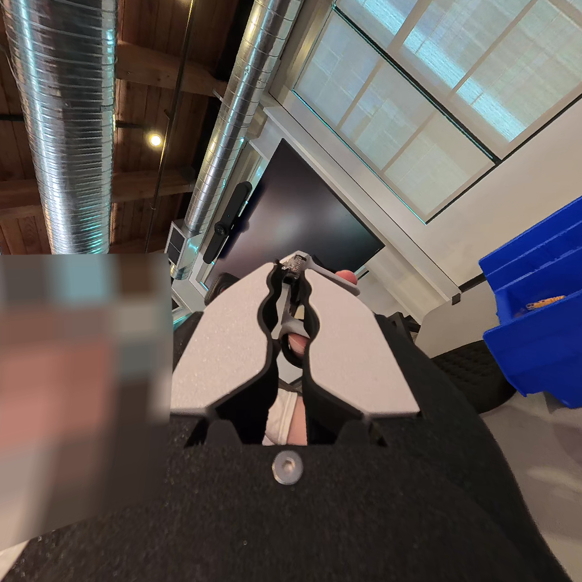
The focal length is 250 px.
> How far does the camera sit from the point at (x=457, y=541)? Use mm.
about 40mm
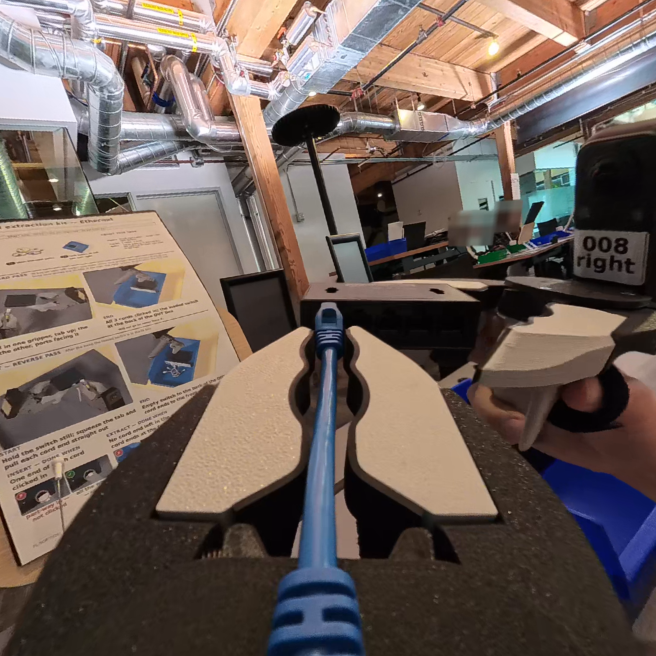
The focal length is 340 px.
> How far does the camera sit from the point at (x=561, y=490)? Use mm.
about 409mm
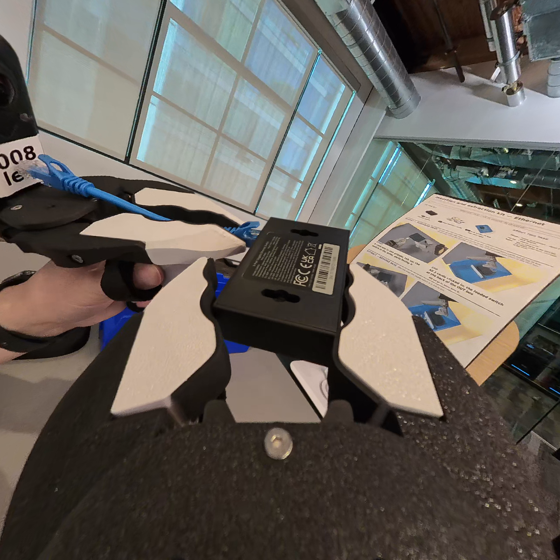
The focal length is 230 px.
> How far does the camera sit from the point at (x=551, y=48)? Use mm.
about 1629mm
